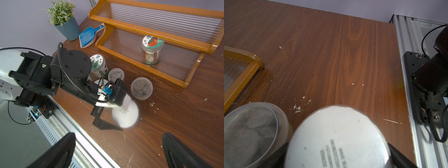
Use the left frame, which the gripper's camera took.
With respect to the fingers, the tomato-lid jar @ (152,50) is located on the right.
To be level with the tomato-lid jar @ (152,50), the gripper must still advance 0.314 m.
